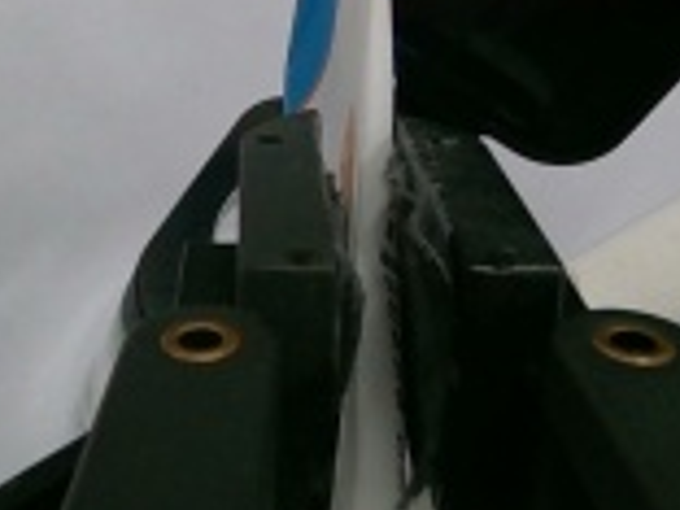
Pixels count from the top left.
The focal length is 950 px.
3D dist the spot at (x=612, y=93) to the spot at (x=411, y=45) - 0.045 metres.
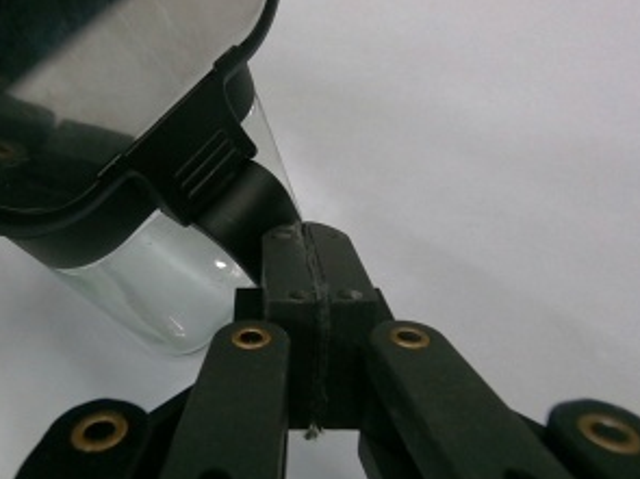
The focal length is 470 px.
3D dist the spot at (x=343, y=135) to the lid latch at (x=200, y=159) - 0.115 metres.
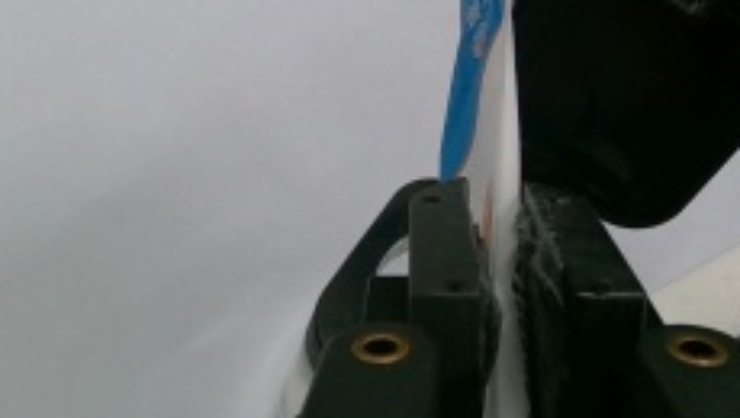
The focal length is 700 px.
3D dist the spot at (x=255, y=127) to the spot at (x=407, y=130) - 0.071 metres.
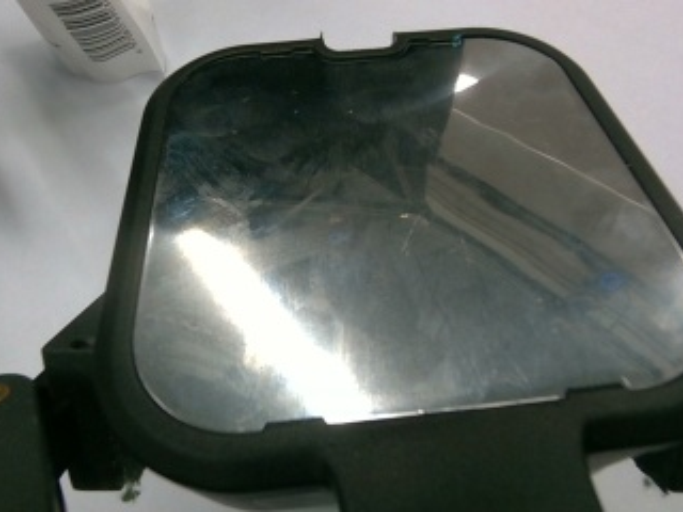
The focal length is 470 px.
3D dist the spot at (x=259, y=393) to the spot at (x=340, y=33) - 0.232 metres.
